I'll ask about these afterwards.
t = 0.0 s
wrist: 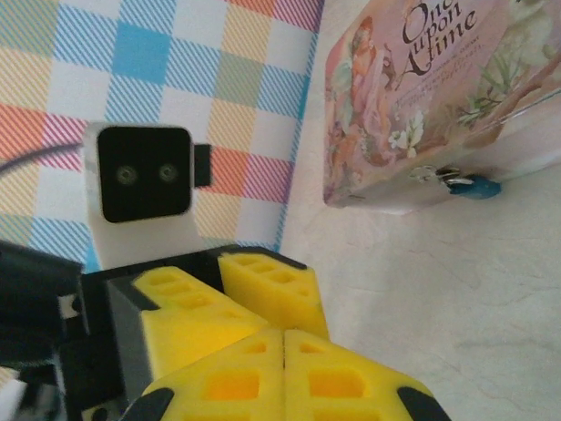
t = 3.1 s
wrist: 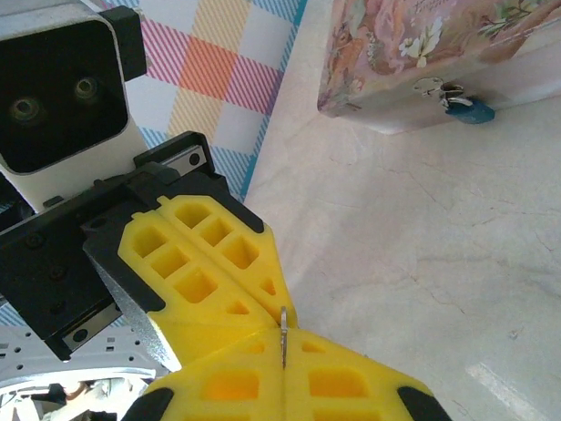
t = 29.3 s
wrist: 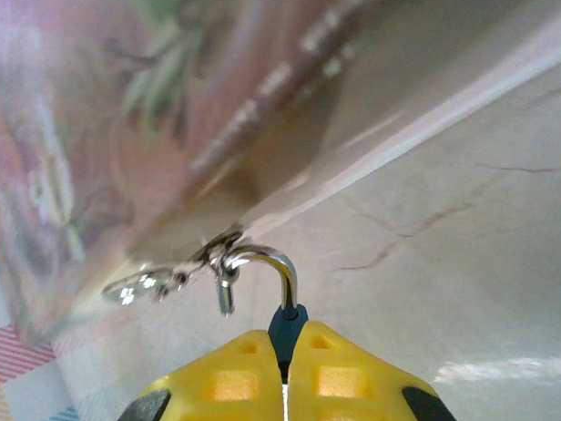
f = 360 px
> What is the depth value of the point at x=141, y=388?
Roughly 12.9 in
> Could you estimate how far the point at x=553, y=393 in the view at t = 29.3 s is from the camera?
Roughly 3.8 in
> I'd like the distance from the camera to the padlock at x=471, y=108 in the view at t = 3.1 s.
Roughly 10.0 in
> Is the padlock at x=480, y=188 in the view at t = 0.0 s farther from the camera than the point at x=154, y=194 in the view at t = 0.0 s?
Yes
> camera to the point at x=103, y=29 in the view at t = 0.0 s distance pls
Roughly 23.5 in
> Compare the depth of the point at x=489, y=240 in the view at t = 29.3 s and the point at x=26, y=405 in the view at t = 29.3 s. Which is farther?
The point at x=26, y=405 in the view at t = 29.3 s
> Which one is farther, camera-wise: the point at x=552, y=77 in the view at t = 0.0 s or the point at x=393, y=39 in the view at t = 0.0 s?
The point at x=393, y=39 in the view at t = 0.0 s
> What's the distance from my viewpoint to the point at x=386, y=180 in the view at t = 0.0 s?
Roughly 10.7 in
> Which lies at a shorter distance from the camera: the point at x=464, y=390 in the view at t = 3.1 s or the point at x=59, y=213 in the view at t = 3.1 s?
The point at x=59, y=213 in the view at t = 3.1 s
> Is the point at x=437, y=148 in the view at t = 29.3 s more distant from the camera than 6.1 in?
No
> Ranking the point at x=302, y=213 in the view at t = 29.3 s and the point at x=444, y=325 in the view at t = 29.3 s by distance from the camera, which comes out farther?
The point at x=302, y=213 in the view at t = 29.3 s
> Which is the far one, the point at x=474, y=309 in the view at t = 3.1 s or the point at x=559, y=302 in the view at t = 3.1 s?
The point at x=474, y=309 in the view at t = 3.1 s
